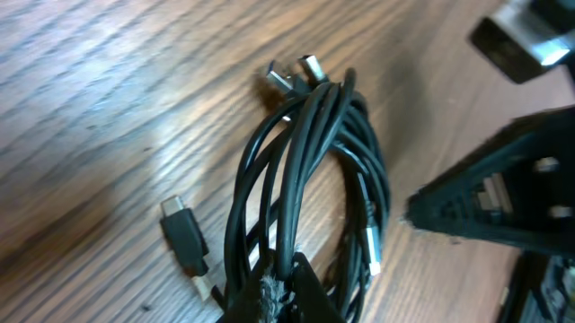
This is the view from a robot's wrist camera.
So how far away from us is the black plug in this picture (cm)? Tell me briefly. Answer: 12.3 centimeters or so.
Determine the physical width of the black plug. (in cm) Tell me briefly. Answer: roughly 1.3 centimeters
length the black plug please
(in cm) Tell me briefly. Answer: 4.9 centimeters end to end.
